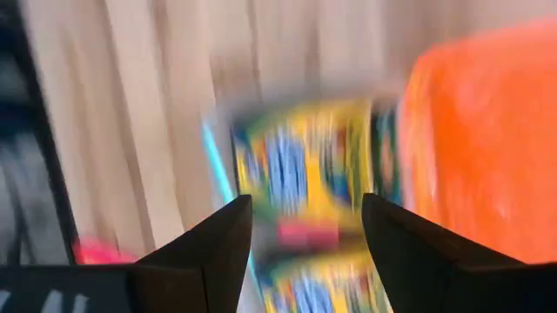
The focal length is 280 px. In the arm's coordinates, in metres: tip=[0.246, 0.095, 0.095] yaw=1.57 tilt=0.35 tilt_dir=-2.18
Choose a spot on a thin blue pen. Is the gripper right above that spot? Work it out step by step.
Thin blue pen: at (218, 161)
Going straight down, the gripper lands at: (339, 159)
Error right in the image: about -0.100 m
Error up in the image: about -0.006 m
Image right, in the arm's axes = (cos(yaw), sin(yaw)) = (cos(1.57), sin(1.57)) = (0.001, 1.000)
Image up, in the arm's axes = (-sin(yaw), cos(yaw)) = (-1.000, 0.001)
Move = error right * image right + error up * image up = -0.100 * (0.001, 1.000) + (-0.006) * (-1.000, 0.001) = (0.006, -0.100) m
Goal = tip + move = (0.246, 0.095) + (0.006, -0.100) = (0.252, -0.005) m
Distance to move = sqrt(0.006^2 + (-0.100)^2) = 0.100 m
Lined up (within 0.02 m)? 0.100 >= 0.02, so no
